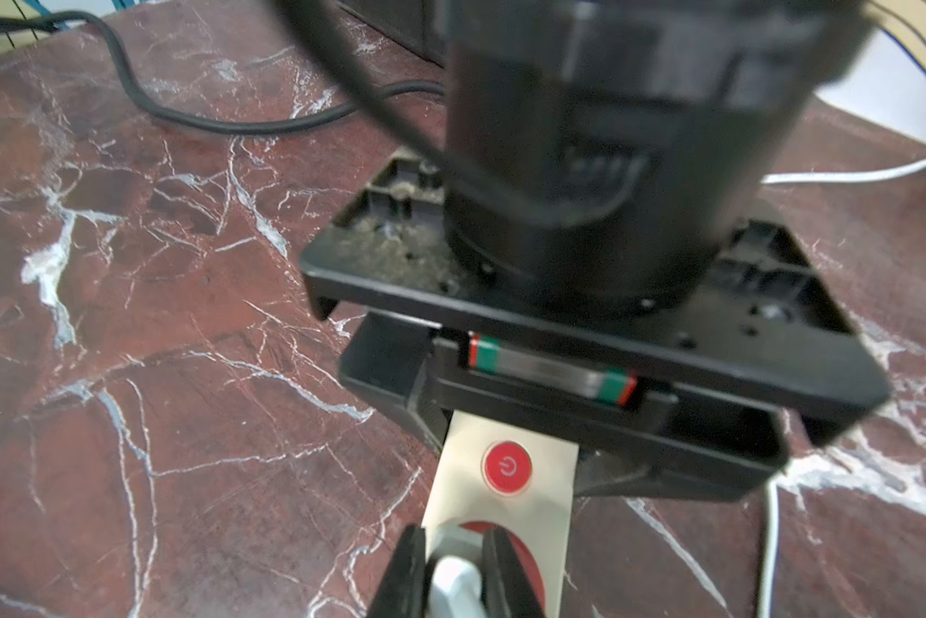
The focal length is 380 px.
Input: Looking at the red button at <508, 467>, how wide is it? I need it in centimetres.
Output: Roughly 1.6 centimetres.
